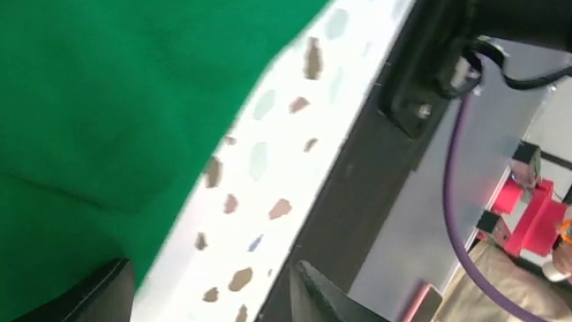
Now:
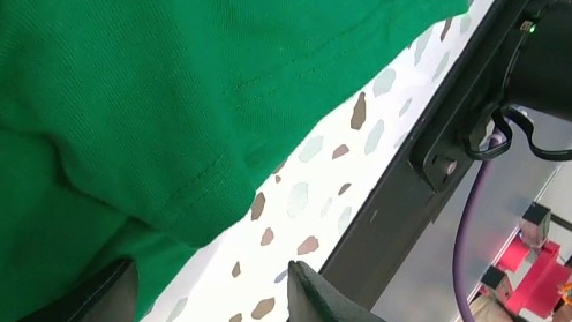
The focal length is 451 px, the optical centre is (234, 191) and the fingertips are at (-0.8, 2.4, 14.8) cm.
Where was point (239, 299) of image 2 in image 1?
[211, 273]
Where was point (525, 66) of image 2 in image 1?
out of view
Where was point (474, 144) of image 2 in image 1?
[445, 83]
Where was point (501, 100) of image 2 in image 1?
[468, 34]
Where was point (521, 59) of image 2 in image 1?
out of view
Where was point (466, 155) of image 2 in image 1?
[439, 96]
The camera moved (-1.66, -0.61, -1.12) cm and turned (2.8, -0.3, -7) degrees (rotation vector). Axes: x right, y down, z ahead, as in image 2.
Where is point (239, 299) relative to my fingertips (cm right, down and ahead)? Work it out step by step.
In image 1: (211, 273)
Lens distortion: small
With the camera's turn undone = (211, 273) rotated by (-2.8, 0.3, 7) degrees = (202, 293)
Parallax in x = 202 − 239 = -37 px
Pixels from centre = 202 − 234 = -32 px
Depth = (focal length × move right − pixels from centre × move ahead) / parallax = (451 × (-1.66) − (-32) × (-1.12)) / (-37) = (-748.66 − 35.84) / (-37) = -784.5 / (-37) = 21.2 cm
Right of the camera = (x − centre x) × depth / focal length = (239 − 234) × 21.2 / 451 = 0.2 cm
Down from the camera = (y − centre y) × depth / focal length = (299 − 191) × 21.2 / 451 = 5.1 cm
From the fingertips = (right, down, depth) − fingertips = (0.2, 5.1, 21.2) − (-0.8, 2.4, 14.8) = (1.0, 2.7, 6.4) cm
Between the fingers? no
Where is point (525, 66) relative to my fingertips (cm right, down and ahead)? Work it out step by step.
In image 1: out of view, so can't triangulate
Estimated depth ≈ 26.0 cm
Right of the camera ≈ 17.0 cm
Down from the camera ≈ -7.3 cm
From the fingertips = (right, down, depth) − fingertips = (17.0, -7.3, 26.0) − (-0.8, 2.4, 14.8) = (17.8, -9.7, 11.2) cm
Between the fingers? no
